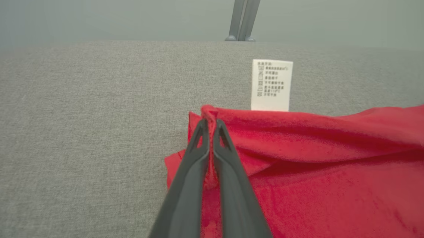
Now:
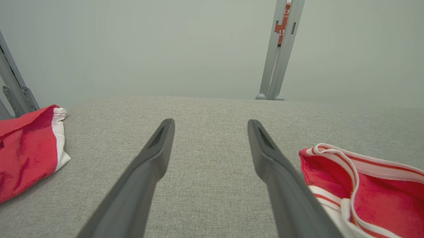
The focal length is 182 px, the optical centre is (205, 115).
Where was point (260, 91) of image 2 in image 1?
[230, 33]
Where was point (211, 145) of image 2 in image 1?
[181, 103]
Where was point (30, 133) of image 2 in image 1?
out of view
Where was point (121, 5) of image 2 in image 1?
out of view
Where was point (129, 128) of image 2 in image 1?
[61, 89]
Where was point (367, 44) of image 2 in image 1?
out of view
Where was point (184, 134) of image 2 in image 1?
[142, 91]
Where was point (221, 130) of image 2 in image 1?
[192, 82]
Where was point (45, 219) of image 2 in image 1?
out of view
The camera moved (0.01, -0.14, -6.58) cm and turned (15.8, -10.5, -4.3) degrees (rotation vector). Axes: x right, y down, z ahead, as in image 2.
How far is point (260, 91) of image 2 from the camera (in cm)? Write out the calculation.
In image 1: (230, 33)
Lens distortion: small
Corrected for the turn = (230, 33) rotated by (-15.8, 10.5, 4.3) degrees = (266, 89)
Disparity in x = 266 − 260 = 6 px, too small to triangulate
Estimated depth ≈ 70.8 cm
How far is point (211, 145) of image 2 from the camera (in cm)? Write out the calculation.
In image 1: (181, 103)
Lens distortion: small
Corrected for the turn = (181, 103) rotated by (-15.8, 10.5, 4.3) degrees = (214, 153)
Disparity in y = 153 − 145 = 8 px, too small to triangulate
Estimated depth ≈ 26.6 cm
